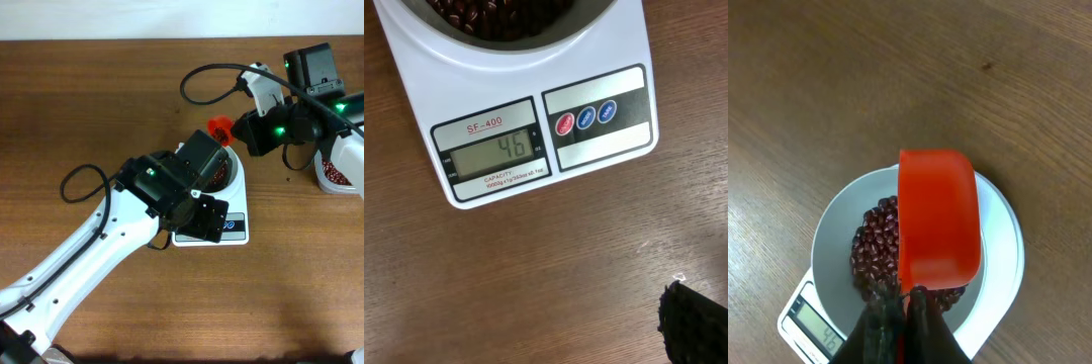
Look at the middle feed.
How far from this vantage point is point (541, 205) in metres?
0.250

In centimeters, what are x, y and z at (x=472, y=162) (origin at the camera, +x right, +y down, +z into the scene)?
(-4.9, -1.3, 21.3)

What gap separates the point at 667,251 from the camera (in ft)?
0.916

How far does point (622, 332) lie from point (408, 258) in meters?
0.192

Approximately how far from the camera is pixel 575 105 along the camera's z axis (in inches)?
8.47

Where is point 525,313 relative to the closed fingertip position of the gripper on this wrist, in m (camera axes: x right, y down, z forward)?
(-0.007, 0.074, 0.175)

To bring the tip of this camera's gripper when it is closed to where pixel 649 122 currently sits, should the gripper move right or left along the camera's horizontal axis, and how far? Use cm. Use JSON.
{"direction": "right", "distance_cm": 8.0}

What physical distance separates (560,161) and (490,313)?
5.47 inches

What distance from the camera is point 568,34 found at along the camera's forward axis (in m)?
0.147

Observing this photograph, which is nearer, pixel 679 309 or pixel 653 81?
pixel 679 309

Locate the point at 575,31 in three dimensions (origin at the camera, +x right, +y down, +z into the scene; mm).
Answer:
(13, -65, 145)

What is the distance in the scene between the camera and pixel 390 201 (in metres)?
0.228

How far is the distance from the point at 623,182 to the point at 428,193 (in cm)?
14.6

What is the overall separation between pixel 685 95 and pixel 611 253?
0.431 feet

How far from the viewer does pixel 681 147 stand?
25.9 centimetres

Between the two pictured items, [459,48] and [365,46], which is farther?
[365,46]

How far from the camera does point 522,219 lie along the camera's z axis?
0.250 m

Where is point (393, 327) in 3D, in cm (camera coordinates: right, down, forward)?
(-12.3, 11.7, 25.2)

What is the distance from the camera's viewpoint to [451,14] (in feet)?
0.536

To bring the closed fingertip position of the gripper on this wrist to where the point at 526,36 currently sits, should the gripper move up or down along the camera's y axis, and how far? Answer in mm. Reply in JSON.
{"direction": "up", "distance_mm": 113}

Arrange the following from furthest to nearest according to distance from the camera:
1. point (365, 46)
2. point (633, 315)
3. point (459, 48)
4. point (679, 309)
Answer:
point (633, 315) → point (365, 46) → point (459, 48) → point (679, 309)

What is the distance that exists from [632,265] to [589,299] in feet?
0.146

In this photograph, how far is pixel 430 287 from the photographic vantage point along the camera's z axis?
0.250 meters

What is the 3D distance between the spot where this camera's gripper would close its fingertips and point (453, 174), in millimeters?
135

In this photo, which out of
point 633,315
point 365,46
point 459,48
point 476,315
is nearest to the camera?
point 459,48

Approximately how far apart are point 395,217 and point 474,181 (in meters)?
0.068

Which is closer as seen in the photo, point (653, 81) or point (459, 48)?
point (459, 48)
